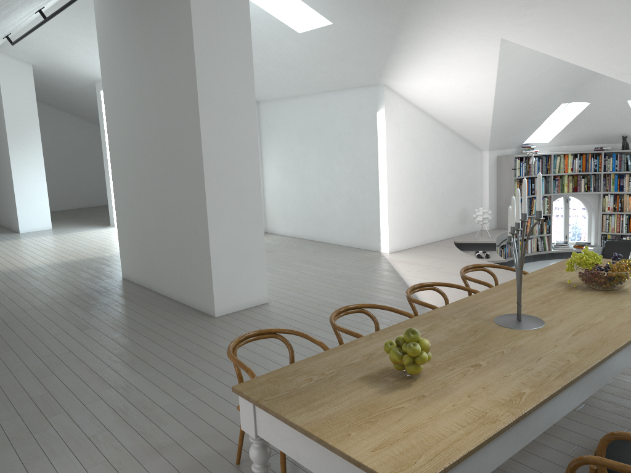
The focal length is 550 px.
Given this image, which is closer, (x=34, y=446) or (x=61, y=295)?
(x=34, y=446)

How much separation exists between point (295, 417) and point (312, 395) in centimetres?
19

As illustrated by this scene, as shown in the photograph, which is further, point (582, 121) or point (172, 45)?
point (582, 121)

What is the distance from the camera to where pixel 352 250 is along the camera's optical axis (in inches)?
355

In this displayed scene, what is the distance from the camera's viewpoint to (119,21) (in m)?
6.78

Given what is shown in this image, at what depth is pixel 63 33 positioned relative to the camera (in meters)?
9.86

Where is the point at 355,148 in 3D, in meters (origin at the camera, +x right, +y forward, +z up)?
(0.66, 8.88, 1.16)

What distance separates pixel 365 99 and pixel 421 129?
3.56ft

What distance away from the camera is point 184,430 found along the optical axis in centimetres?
361

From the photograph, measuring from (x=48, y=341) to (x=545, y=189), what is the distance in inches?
348

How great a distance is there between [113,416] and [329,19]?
199 inches

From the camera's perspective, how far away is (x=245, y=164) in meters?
5.99

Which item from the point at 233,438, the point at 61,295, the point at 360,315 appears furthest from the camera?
the point at 61,295

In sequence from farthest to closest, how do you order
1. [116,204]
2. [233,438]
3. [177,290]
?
[116,204] > [177,290] > [233,438]

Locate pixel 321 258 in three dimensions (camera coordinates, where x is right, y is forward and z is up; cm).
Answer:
(10, 853, -60)

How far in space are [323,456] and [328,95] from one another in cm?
778

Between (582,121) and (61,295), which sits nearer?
(61,295)

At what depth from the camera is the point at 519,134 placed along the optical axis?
9.83 metres

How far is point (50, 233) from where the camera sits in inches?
488

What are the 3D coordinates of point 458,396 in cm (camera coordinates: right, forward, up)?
(58, 222, -72)

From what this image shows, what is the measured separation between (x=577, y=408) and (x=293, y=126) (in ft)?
24.2

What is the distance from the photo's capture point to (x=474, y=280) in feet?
14.1

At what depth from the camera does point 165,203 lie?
255 inches
